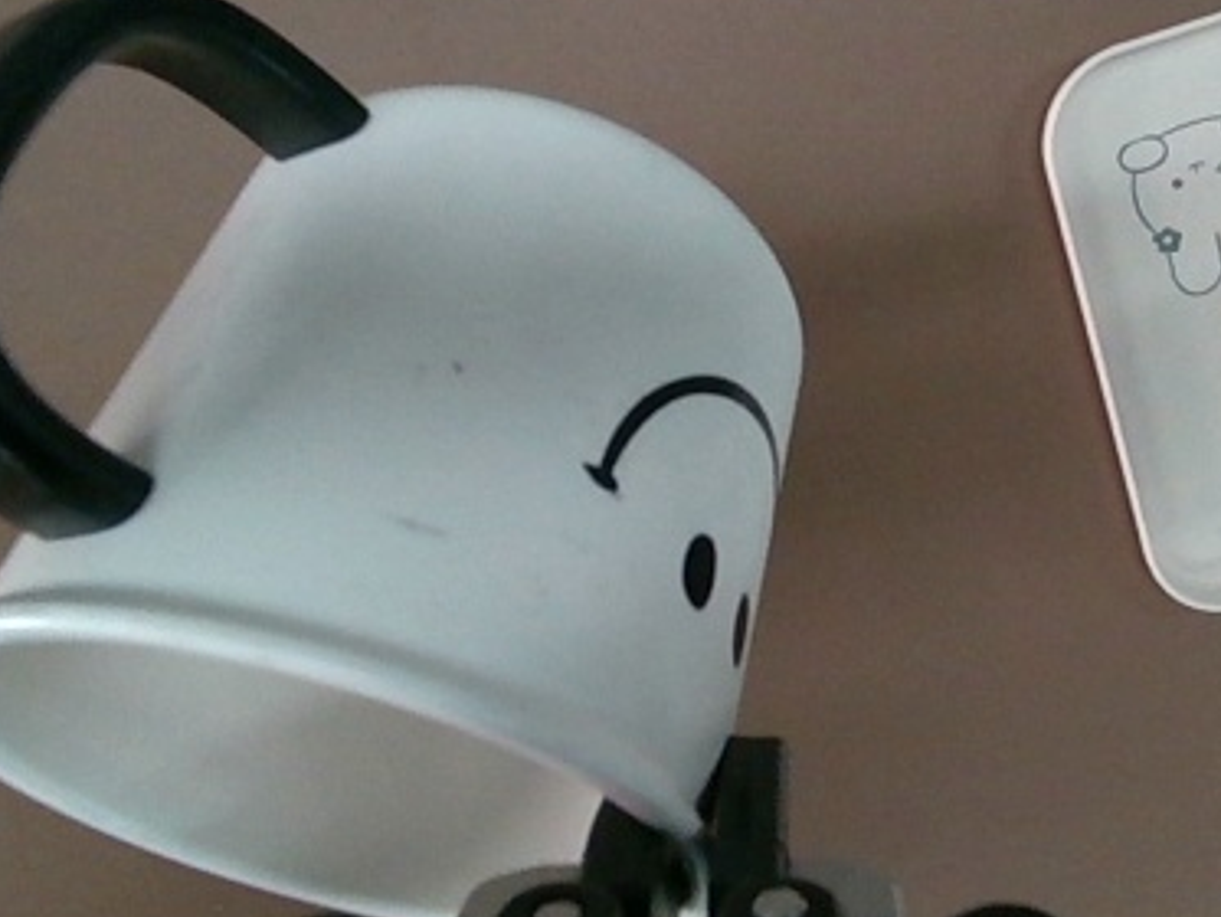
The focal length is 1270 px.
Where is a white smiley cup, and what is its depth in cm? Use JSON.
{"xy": [384, 581], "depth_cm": 11.3}
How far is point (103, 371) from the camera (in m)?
0.418
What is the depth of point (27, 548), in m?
0.117
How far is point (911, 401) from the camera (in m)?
0.459
